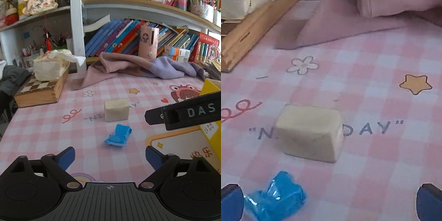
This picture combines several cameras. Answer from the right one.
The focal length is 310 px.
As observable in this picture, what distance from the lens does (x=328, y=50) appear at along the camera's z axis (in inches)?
16.25

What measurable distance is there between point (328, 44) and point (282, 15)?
0.126m

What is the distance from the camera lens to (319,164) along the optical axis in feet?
0.932

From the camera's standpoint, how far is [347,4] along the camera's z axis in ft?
1.376

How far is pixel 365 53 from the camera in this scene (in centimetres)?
39.8

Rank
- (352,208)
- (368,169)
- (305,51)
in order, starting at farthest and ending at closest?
(305,51), (368,169), (352,208)

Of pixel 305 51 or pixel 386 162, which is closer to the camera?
pixel 386 162

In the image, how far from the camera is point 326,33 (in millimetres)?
416

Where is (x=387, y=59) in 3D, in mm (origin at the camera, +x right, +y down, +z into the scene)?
(69, -63, 384)

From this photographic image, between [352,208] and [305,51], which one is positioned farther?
[305,51]

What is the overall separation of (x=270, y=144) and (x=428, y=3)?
266 millimetres

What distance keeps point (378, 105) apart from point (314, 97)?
0.237ft

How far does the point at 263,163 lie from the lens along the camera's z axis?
0.964 feet

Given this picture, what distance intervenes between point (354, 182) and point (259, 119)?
0.429 feet

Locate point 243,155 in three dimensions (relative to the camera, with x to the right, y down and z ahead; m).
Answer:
(-0.087, 0.045, 0.303)

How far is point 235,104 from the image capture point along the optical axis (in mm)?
362

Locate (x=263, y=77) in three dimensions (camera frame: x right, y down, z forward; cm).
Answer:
(-8.6, -4.2, 39.1)

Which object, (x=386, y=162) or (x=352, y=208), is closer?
(x=352, y=208)

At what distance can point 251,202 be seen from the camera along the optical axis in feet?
0.798

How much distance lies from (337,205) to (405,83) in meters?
0.165

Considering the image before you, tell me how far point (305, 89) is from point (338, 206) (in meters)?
0.156

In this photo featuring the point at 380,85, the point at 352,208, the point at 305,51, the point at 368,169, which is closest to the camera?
the point at 352,208

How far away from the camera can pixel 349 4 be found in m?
0.420
